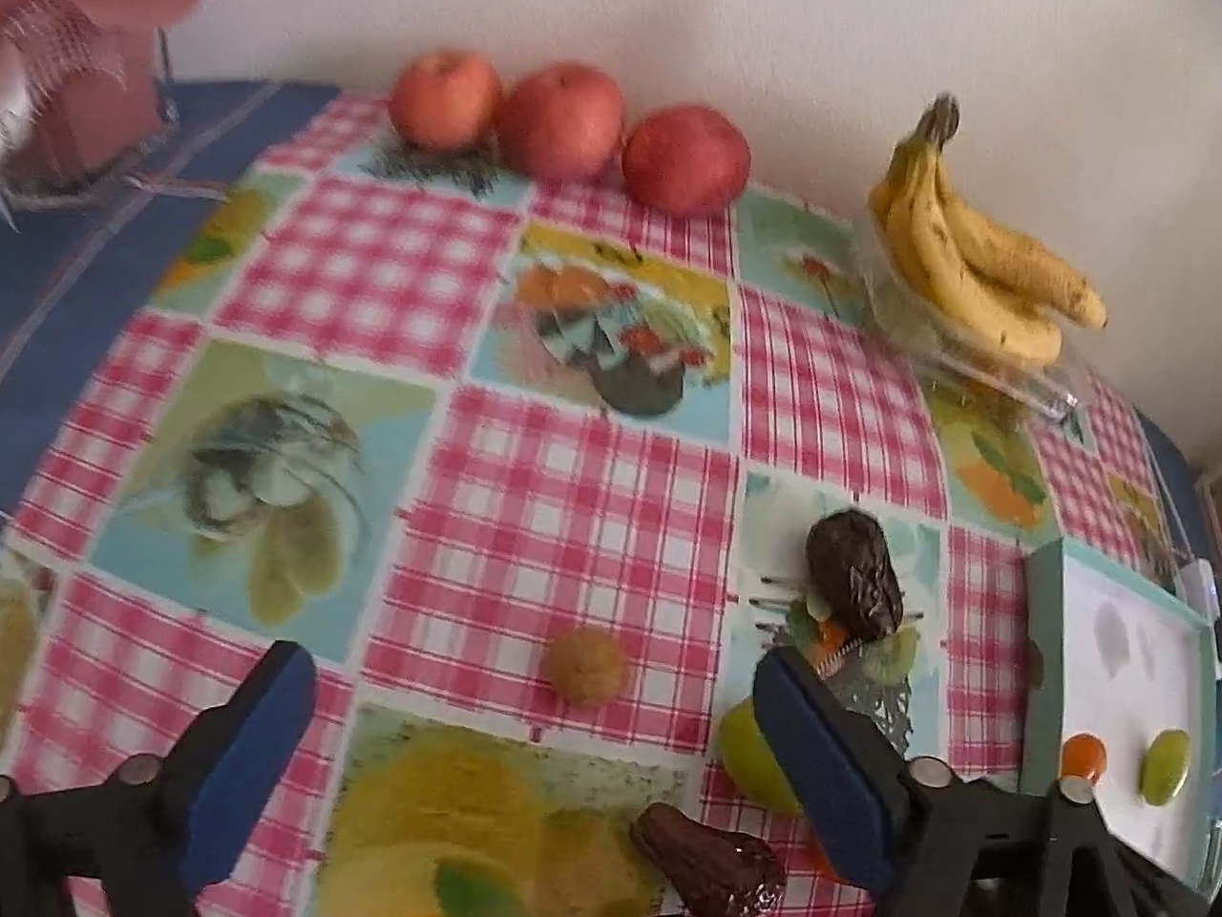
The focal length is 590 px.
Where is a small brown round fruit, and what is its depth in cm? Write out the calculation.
Pixel: (585, 669)
Endpoints: (560, 632), (612, 700)
Size in pixels = √((612 - 560)² + (700 - 632)²) = 86 px
Real size ≈ 2.7 cm
Distance = focal length × real size / size in pixels = 590 × 2.7 / 86 = 18.5 cm
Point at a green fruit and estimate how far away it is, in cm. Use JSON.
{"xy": [745, 751], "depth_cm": 16.1}
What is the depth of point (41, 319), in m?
0.225
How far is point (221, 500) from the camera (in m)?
0.199
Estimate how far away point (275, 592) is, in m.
0.186
